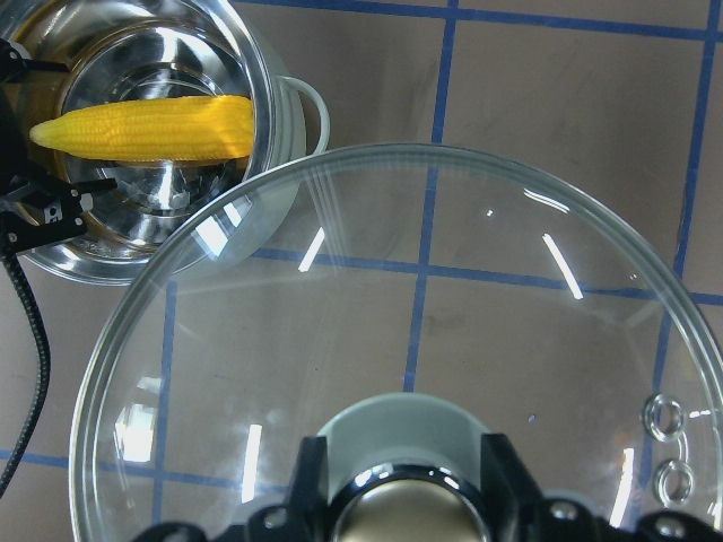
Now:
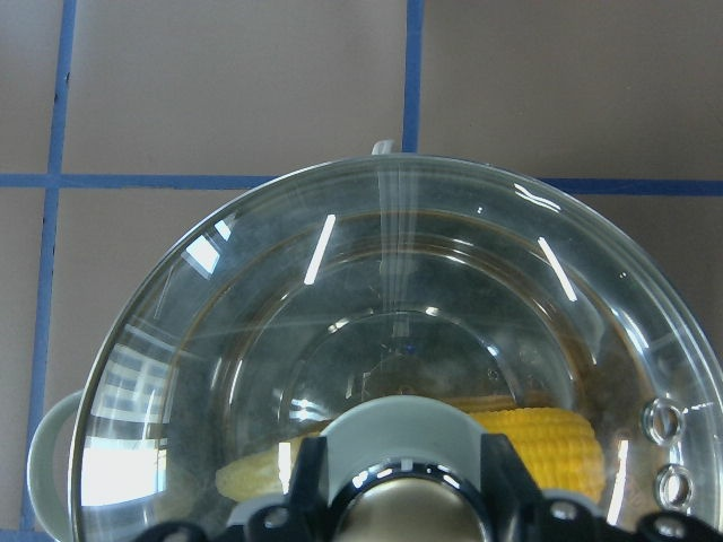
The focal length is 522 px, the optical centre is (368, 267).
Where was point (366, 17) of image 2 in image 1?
out of view
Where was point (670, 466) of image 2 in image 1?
moved
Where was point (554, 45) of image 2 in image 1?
out of view
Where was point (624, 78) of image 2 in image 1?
out of view
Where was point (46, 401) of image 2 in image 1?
out of view
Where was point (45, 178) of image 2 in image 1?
out of view
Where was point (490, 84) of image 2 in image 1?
out of view
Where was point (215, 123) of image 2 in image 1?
out of view
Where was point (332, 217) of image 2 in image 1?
out of view
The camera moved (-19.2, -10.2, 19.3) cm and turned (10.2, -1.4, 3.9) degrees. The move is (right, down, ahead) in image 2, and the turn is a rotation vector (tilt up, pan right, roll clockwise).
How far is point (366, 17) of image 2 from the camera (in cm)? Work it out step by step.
In image 1: out of view, so can't triangulate
Estimated depth ≈ 34.9 cm
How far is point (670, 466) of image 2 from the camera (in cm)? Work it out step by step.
In image 1: it moved, so can't triangulate
Estimated depth ≈ 20.1 cm
